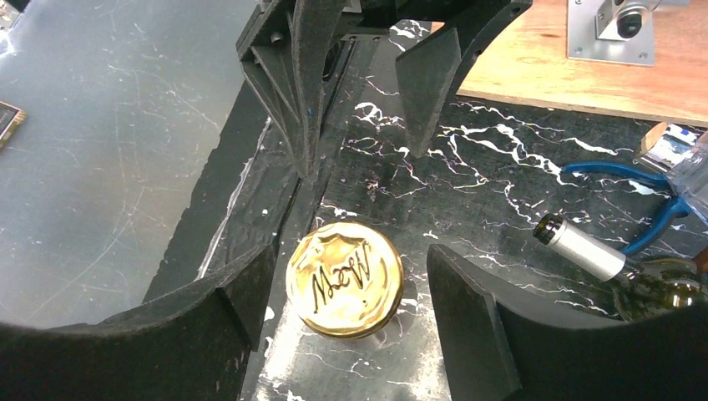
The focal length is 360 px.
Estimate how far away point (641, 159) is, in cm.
27.7
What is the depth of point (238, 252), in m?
0.42
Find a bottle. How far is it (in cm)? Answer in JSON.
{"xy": [657, 286], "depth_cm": 29.1}
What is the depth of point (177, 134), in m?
0.47
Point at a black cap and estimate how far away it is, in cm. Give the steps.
Position in the image: (547, 229)
Endpoints: (538, 239), (557, 215)
Size in the image = √((557 - 538)² + (239 - 215)²) = 31 px
True size ≈ 2.7 cm
Distance from the camera = focal length × true size / size in the image = 360 × 2.7 / 31 = 31.4 cm
